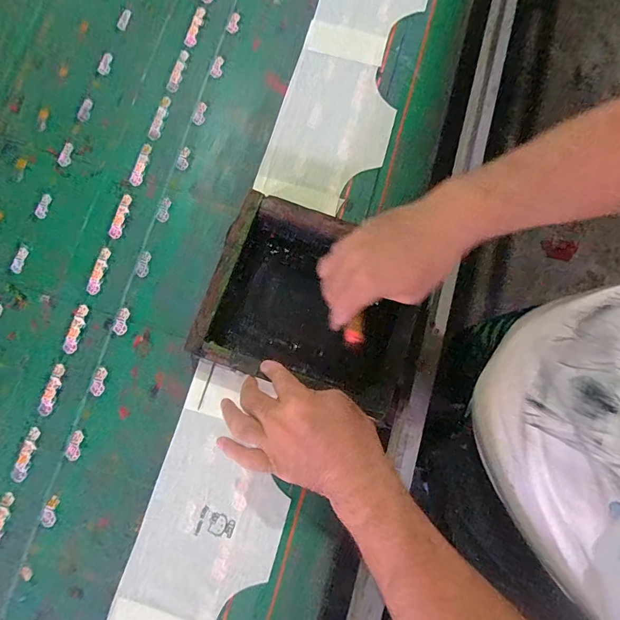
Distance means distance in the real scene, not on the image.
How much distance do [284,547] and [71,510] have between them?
9.77 inches

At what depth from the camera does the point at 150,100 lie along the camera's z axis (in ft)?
1.849

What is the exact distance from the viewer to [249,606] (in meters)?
0.446

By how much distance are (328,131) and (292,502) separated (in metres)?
0.476

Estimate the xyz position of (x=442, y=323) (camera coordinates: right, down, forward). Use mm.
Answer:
(170, 17, 519)

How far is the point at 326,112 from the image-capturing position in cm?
55.6

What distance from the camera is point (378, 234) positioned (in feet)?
1.221

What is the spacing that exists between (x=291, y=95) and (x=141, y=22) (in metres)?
0.253

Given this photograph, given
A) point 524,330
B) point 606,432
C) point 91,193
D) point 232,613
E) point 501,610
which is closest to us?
point 606,432

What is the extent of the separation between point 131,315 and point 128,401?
0.105 metres

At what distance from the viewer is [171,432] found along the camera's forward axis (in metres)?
0.479

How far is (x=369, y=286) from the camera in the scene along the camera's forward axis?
365mm

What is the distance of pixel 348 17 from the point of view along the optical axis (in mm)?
582

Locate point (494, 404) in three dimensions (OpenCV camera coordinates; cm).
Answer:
(17.6, 9.0, 38.6)

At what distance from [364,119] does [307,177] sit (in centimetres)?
11.8

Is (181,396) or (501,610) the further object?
(181,396)

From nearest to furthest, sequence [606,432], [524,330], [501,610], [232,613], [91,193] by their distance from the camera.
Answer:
[606,432]
[501,610]
[524,330]
[232,613]
[91,193]

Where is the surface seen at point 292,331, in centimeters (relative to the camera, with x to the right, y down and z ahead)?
(-2.2, 2.6, 49.5)

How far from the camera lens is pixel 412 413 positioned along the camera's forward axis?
495mm

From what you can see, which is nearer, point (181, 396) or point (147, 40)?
point (181, 396)

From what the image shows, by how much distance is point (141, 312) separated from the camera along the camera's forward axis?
1.653 feet

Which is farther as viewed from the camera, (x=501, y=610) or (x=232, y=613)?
(x=232, y=613)

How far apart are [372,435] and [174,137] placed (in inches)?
18.19
